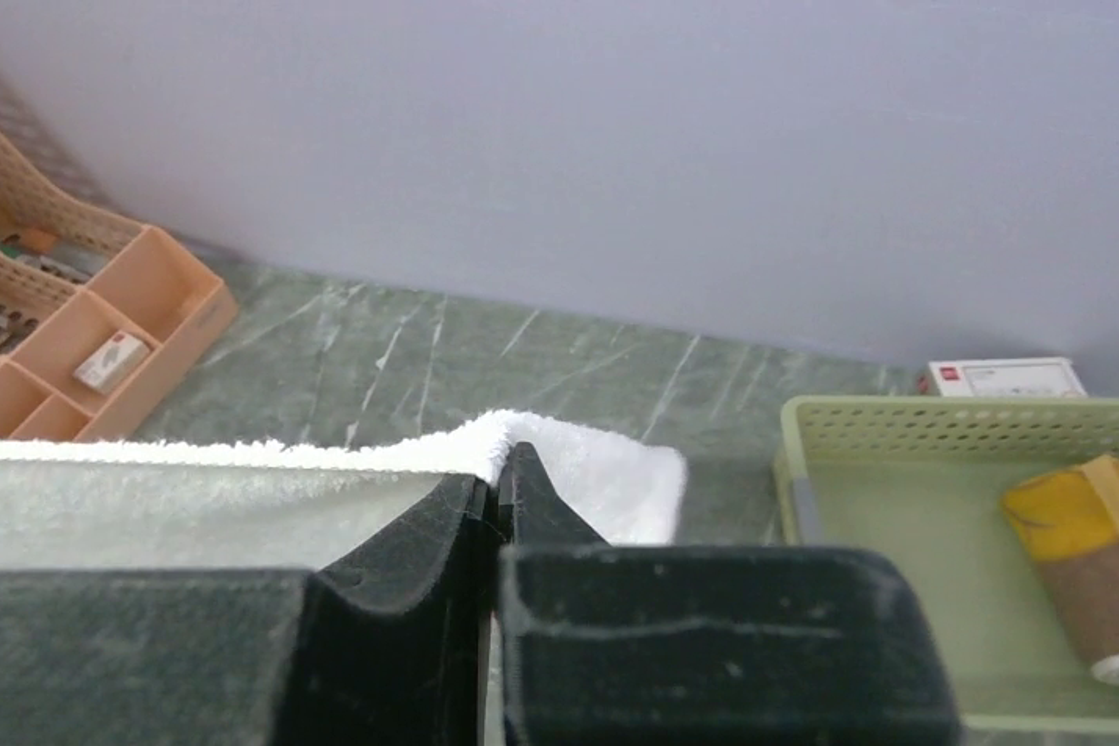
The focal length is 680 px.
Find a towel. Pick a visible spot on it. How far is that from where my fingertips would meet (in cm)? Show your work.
Where the fingertips would meet: at (503, 458), depth ≈ 14.9 cm
Towel: at (1096, 513), depth ≈ 43.8 cm
Forward = object depth − fingertip depth = 43.8 − 14.9 = 28.9 cm
Right of the fingertips ≈ 37.5 cm
Down from the fingertips ≈ 7.3 cm
Straight-line distance = √(forward² + right² + down²) = √(28.9² + 37.5² + 7.3²) = 47.9 cm
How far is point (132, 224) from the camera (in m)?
0.616
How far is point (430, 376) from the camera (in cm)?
60.8
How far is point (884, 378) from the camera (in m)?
0.584
